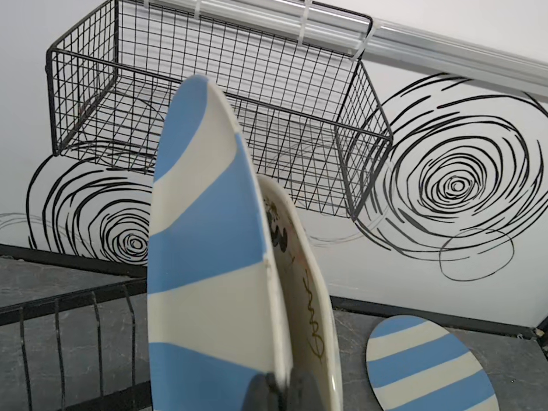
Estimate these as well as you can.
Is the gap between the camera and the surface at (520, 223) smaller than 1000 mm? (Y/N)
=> Y.
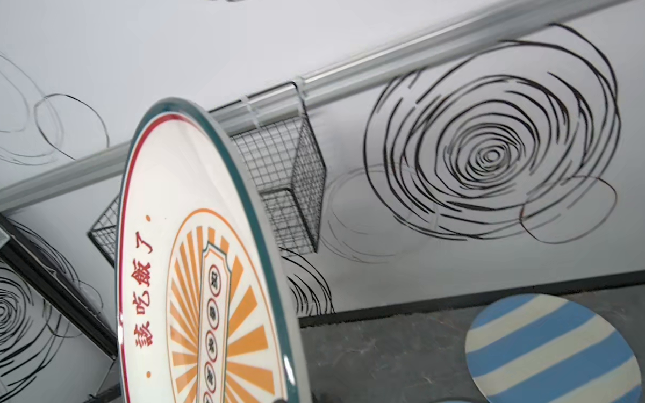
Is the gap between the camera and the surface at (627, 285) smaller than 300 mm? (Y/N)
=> N.
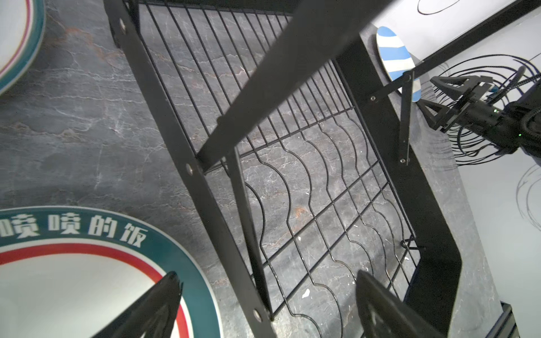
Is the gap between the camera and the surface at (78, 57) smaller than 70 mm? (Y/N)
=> N.
